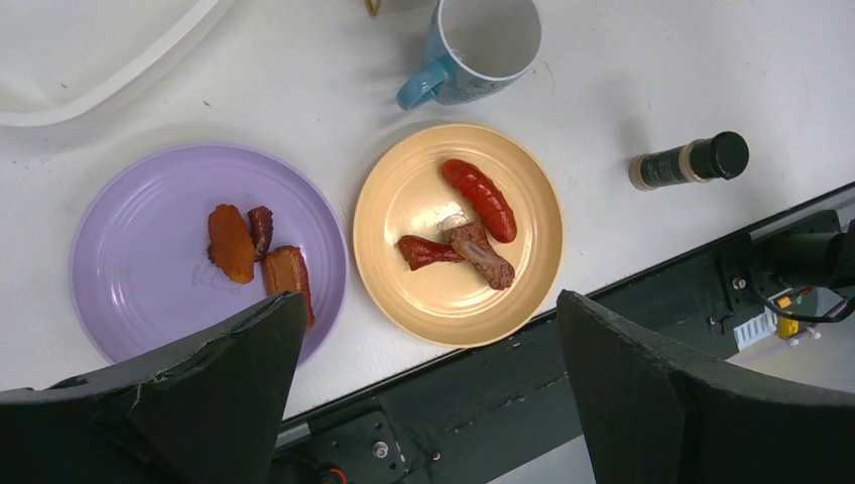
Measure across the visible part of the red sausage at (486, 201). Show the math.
Real size ≈ 9.2 cm
Edge pixels: (451, 159), (515, 236)
Apparent size = √((515 − 451)² + (236 − 159)²) = 100 px
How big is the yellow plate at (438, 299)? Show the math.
Real size ≈ 19.9 cm
Edge pixels: (458, 124), (458, 346)
Apparent size = 346 − 124 = 222 px
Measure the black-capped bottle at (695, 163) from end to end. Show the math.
Real size ≈ 11.0 cm
Edge pixels: (632, 181), (749, 149)
Apparent size = √((749 − 632)² + (181 − 149)²) = 121 px
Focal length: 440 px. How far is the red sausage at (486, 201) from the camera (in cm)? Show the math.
Depth = focal length × real size ÷ apparent size = 440 × 9.2 ÷ 100 = 40.5 cm
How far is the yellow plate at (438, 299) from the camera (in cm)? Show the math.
Depth = focal length × real size ÷ apparent size = 440 × 19.9 ÷ 222 = 39.4 cm
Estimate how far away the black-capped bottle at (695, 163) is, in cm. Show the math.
Depth = focal length × real size ÷ apparent size = 440 × 11.0 ÷ 121 = 40.0 cm
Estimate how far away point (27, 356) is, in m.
0.324
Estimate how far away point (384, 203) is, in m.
0.385
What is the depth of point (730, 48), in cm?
50.6
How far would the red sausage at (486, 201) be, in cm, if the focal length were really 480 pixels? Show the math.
Depth = focal length × real size ÷ apparent size = 480 × 9.2 ÷ 100 = 44.2 cm
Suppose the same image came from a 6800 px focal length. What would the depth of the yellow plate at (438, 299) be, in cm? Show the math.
Depth = focal length × real size ÷ apparent size = 6800 × 19.9 ÷ 222 = 609.5 cm
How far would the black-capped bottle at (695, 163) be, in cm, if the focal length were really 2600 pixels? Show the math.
Depth = focal length × real size ÷ apparent size = 2600 × 11.0 ÷ 121 = 236.4 cm
